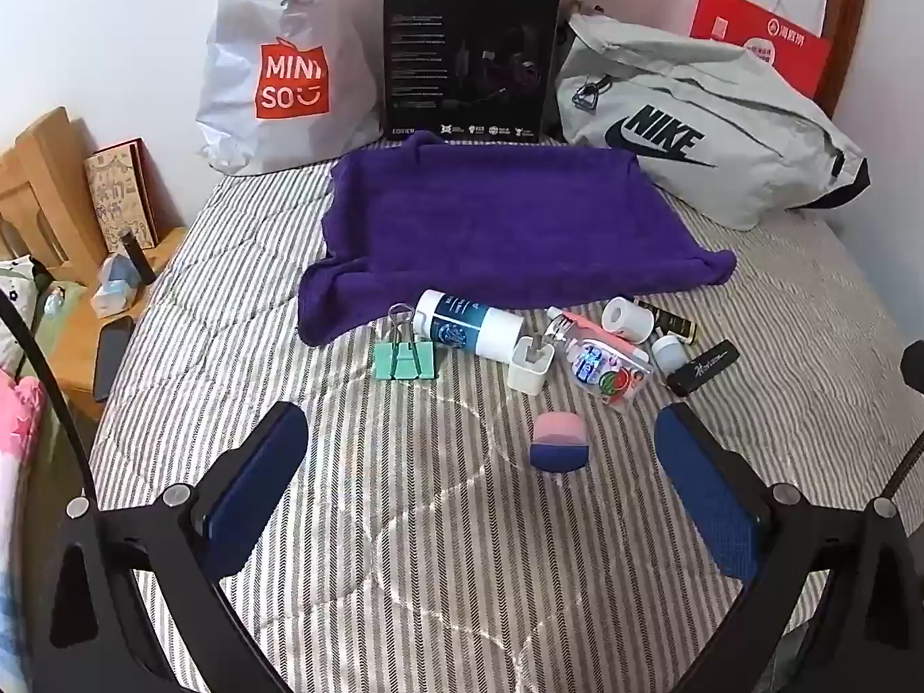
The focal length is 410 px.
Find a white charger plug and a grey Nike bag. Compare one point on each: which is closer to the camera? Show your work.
White charger plug: at (533, 362), depth ≈ 27.3 cm
Grey Nike bag: at (703, 130), depth ≈ 40.9 cm
Depths: 27.3 < 40.9
Closer to the camera: white charger plug
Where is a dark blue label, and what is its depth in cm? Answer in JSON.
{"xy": [468, 325], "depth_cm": 28.7}
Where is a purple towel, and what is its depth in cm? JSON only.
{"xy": [502, 223], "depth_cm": 41.2}
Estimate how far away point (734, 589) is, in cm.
17.7
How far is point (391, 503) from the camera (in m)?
0.22
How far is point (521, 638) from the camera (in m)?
0.17
